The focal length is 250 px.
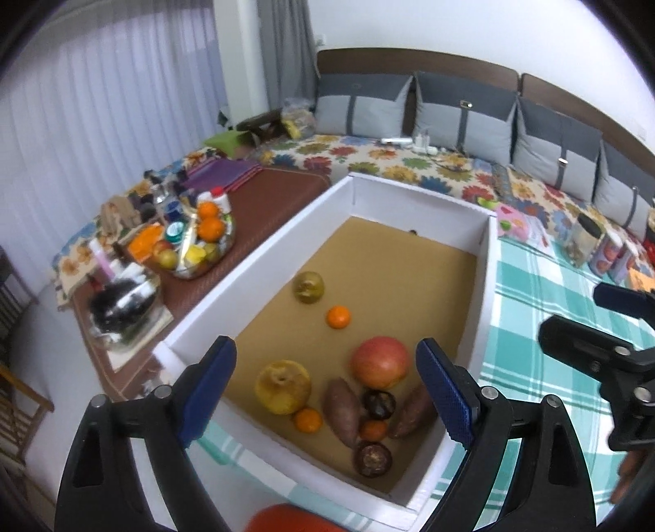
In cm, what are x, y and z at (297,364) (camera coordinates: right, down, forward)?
(-3.1, 10.9, 27.8)

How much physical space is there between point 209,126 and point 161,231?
2.693 m

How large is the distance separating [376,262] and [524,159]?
1.178 m

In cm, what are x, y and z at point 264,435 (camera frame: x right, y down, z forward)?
(-5.0, 13.8, 17.5)

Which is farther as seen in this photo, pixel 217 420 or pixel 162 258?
pixel 162 258

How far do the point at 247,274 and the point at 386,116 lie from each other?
4.148ft

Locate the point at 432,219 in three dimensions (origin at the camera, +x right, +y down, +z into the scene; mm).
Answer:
(213, -100, 459)

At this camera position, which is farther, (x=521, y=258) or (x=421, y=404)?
(x=521, y=258)

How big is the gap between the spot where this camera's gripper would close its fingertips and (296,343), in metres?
0.230

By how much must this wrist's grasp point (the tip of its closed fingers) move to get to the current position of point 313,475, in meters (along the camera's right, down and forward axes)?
(-0.008, 0.125, 0.018)

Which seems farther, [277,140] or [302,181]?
[277,140]

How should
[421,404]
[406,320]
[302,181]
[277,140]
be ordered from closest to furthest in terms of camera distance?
1. [421,404]
2. [406,320]
3. [302,181]
4. [277,140]

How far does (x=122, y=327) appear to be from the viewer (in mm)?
389

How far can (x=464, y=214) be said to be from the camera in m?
0.412

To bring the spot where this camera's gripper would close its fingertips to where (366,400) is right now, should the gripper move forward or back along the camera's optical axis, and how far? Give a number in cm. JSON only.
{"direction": "forward", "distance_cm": 13.3}

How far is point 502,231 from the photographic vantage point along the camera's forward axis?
464 millimetres

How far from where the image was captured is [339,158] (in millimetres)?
1044

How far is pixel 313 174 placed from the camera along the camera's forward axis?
0.925 meters

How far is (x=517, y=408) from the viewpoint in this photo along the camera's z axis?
6.0 cm

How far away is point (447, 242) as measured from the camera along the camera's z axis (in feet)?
1.539

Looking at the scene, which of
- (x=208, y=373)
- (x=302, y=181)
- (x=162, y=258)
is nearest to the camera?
(x=208, y=373)

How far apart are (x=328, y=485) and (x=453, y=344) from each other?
10.38 inches

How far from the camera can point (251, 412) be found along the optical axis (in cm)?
27.7

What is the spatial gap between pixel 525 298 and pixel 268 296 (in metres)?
0.469

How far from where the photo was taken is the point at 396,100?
1.126m

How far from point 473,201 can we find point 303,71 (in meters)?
1.430

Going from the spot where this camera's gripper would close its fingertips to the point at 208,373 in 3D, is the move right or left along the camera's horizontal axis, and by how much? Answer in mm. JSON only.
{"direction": "left", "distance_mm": 43}
